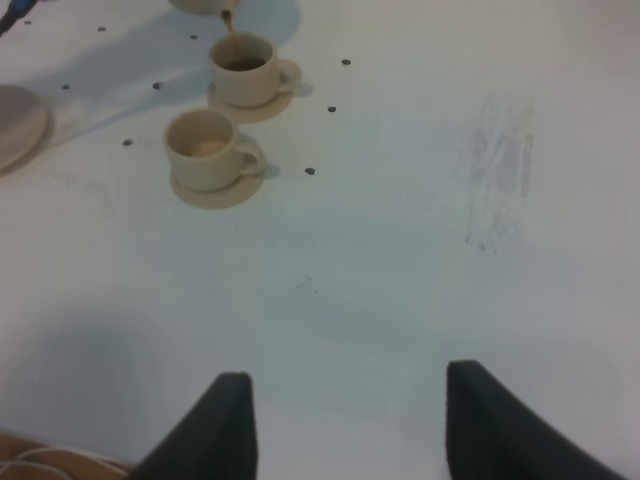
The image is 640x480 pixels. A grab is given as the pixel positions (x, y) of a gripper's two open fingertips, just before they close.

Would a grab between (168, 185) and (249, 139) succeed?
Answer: Yes

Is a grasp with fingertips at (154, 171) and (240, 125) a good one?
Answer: Yes

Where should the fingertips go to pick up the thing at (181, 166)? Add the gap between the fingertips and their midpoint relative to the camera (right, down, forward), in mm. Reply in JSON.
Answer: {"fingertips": [[159, 177], [267, 149]], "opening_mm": 85, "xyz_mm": [-81, -62, 466]}

